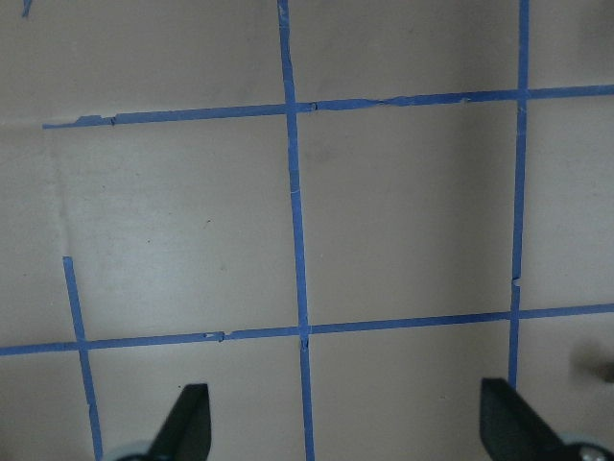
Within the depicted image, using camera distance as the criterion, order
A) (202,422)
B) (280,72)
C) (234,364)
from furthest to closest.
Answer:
(234,364) > (280,72) > (202,422)

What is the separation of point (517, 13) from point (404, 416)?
451 millimetres

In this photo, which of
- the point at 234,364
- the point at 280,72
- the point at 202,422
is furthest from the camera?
the point at 234,364

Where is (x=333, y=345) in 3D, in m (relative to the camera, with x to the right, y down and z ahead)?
(0.027, 0.129, 0.504)

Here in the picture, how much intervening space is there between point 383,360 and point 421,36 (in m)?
0.35

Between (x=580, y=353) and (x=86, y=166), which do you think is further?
(x=580, y=353)

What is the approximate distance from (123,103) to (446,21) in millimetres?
331

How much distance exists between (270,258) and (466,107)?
0.847 feet

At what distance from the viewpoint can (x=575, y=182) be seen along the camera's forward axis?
47.6 centimetres

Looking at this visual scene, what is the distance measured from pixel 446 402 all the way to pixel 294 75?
0.41 metres

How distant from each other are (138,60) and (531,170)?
418 mm

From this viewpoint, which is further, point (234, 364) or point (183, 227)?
point (234, 364)

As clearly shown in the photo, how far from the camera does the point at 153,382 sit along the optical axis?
0.51 metres

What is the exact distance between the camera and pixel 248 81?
445 millimetres

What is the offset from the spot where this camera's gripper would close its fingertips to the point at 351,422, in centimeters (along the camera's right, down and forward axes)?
(3.8, 16.7, 36.4)

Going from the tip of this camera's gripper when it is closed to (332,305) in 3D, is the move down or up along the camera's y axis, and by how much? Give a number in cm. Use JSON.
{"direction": "down", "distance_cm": 2.6}

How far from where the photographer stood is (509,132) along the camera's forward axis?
0.46 m

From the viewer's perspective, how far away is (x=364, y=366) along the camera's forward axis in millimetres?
510

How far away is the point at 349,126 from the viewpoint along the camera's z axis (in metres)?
0.46

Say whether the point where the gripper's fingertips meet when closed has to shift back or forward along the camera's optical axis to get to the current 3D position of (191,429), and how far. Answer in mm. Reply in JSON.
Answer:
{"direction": "back", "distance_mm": 36}

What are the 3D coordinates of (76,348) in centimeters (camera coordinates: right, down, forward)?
(-25.8, 13.0, 49.4)

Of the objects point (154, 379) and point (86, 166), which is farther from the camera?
point (154, 379)

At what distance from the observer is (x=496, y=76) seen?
452mm

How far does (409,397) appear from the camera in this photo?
0.52 metres

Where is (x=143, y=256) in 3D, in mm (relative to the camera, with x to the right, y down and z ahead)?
(-177, 28, 477)

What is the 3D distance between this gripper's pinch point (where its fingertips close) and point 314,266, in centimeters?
32.6

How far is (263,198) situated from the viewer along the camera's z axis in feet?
1.54
